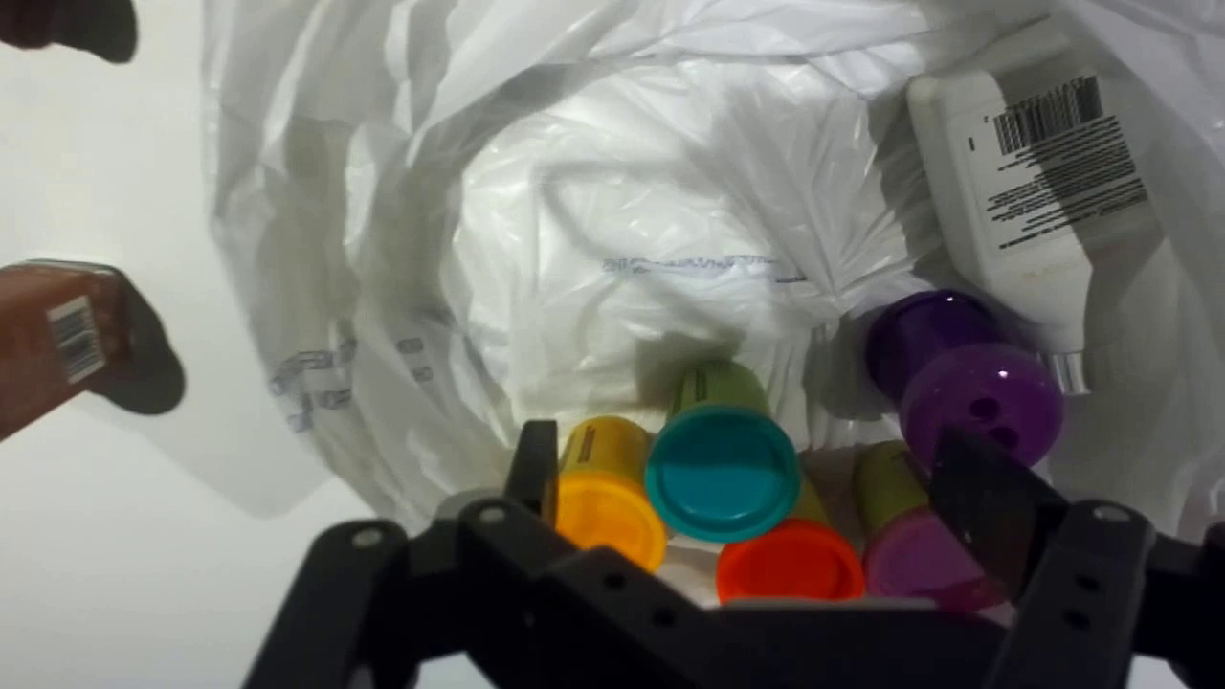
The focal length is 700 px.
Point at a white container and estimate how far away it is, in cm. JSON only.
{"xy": [1053, 233], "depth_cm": 20.5}
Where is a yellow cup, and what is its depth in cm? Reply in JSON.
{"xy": [606, 513], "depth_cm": 22.8}
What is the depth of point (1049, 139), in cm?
19.5
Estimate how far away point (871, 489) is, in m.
0.27
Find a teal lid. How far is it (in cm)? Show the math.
Position in the image: (721, 465)
Endpoints: (645, 474), (799, 474)
Size in pixels = 799 - 645 = 154 px
Real size: about 4.8 cm
Depth = focal length * real size / size in pixels = 700 * 4.8 / 154 = 21.8 cm
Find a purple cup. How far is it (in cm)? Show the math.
Position in the image: (959, 379)
Endpoints: (881, 313), (1032, 464)
Size in pixels = sqrt((1032 - 881)^2 + (464 - 313)^2) = 214 px
Real size: about 6.9 cm
Depth = focal length * real size / size in pixels = 700 * 6.9 / 214 = 22.6 cm
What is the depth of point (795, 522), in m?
0.24
